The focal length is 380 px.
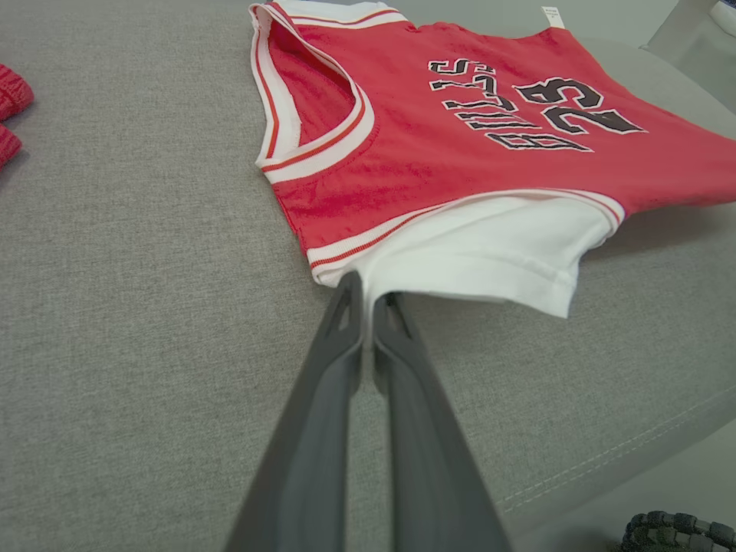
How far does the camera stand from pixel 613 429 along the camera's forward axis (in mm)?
229

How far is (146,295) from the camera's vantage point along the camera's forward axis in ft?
0.600

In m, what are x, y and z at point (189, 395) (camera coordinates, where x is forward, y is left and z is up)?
(0.170, 0.082, -0.055)

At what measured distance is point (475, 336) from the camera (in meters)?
0.221

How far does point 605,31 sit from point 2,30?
117.1 centimetres

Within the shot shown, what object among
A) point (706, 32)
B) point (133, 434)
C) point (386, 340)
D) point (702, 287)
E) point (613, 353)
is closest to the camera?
point (386, 340)

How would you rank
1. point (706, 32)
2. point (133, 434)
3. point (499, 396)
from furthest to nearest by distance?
point (706, 32), point (499, 396), point (133, 434)

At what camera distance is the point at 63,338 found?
16.5 centimetres

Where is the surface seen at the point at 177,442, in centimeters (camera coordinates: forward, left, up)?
(16.2, 8.4, -7.4)

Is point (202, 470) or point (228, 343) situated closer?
point (202, 470)

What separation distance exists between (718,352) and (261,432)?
329mm

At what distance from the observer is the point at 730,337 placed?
28.7 centimetres

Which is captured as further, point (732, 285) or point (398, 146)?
point (732, 285)

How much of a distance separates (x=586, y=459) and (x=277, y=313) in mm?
194

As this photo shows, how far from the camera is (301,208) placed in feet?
0.721

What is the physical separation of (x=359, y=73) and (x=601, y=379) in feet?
0.934

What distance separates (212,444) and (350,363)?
0.407 ft

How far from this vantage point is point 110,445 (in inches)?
6.08

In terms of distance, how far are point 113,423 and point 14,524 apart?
0.049 metres

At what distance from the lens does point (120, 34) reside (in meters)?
0.284

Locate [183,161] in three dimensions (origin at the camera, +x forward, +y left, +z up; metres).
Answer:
(0.226, 0.115, 0.072)

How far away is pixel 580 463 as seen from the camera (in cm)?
21.6

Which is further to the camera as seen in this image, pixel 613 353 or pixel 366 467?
pixel 613 353
